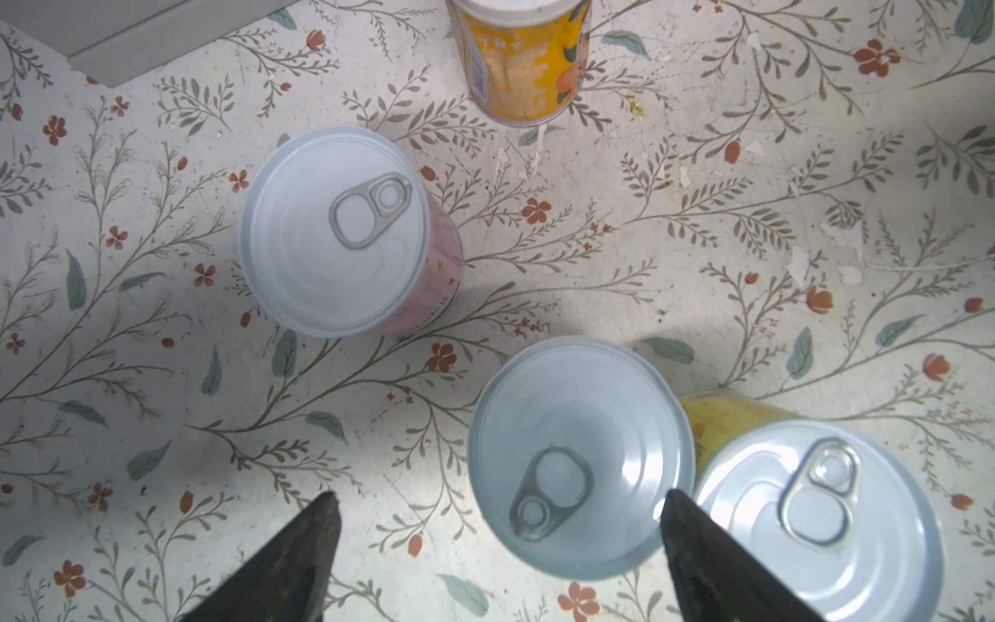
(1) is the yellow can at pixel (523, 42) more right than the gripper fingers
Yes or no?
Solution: Yes.
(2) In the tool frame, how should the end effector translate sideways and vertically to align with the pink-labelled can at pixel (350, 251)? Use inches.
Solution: Shift 2.1 inches left and 1.9 inches up.
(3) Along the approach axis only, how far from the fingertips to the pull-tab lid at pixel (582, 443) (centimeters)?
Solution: About 2.6 centimeters, forward only.
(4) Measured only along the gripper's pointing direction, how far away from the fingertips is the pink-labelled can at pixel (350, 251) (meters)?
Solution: Around 0.066 meters to go.
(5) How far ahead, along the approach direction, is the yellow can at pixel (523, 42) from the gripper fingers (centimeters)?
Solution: That'd be 9.8 centimeters.
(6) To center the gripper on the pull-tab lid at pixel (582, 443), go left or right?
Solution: For the pull-tab lid at pixel (582, 443), it's right.
